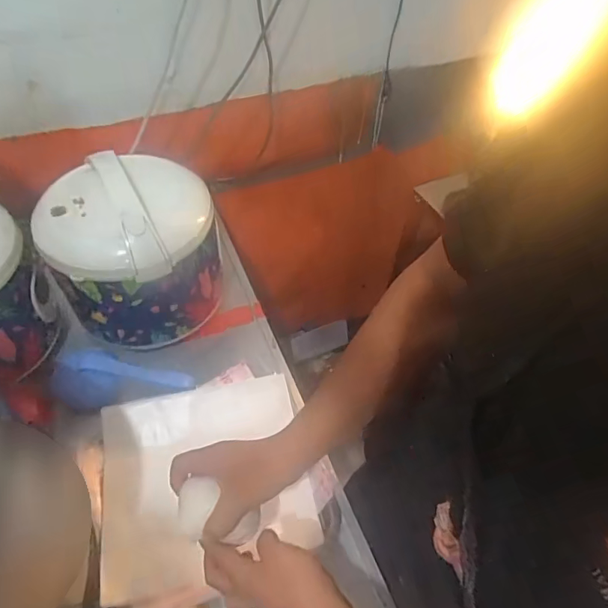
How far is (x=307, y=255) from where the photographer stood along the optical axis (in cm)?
143.1

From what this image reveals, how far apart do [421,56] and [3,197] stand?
910mm

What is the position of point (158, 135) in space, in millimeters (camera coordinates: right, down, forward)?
(-274, -316, 878)

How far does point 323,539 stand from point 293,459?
0.19 metres

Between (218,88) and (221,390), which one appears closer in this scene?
(221,390)

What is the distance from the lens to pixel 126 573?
1.806 feet

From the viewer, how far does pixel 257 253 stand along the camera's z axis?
1.33m

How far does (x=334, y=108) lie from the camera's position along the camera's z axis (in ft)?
3.45

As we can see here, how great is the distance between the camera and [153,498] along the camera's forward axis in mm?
593

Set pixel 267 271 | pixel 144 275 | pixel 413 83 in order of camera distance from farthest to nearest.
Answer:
pixel 267 271 → pixel 413 83 → pixel 144 275

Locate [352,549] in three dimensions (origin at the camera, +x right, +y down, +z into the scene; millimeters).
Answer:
(61, 308, 588)

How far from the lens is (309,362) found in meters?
1.31

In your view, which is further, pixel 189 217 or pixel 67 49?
pixel 67 49

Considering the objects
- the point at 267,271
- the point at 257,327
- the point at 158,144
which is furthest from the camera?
the point at 267,271

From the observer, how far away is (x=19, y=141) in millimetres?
832

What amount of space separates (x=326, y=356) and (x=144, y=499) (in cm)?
78.3

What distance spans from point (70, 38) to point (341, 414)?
843 millimetres

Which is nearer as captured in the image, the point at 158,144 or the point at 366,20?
the point at 158,144

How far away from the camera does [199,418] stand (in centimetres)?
66.0

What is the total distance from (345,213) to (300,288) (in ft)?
0.94

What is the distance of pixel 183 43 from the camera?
0.81 metres

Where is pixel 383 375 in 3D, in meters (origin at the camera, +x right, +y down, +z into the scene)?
(0.077, 0.069, 0.450)

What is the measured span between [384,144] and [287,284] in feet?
1.68
